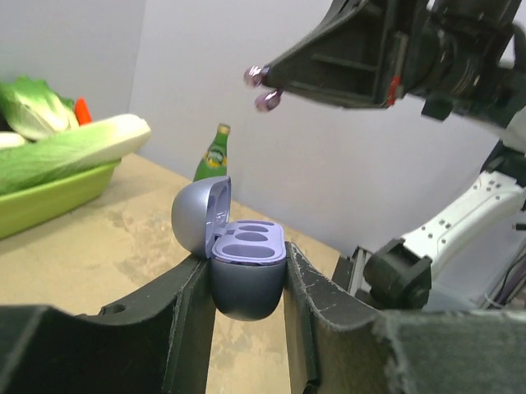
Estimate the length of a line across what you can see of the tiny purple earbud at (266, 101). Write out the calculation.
Real span ≈ 1.8 cm
Endpoints: (255, 105), (280, 98)
Apparent span = √((280 - 255)² + (105 - 98)²) = 26 px
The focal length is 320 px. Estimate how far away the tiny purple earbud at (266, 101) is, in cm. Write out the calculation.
Distance from the camera = focal length × real span / apparent span = 320 × 1.8 / 26 = 22.2 cm
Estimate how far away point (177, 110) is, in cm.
86.0
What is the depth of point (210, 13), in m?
0.76
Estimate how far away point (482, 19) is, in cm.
25.5
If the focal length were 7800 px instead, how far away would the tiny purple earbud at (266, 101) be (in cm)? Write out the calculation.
Distance from the camera = focal length × real span / apparent span = 7800 × 1.8 / 26 = 540.0 cm
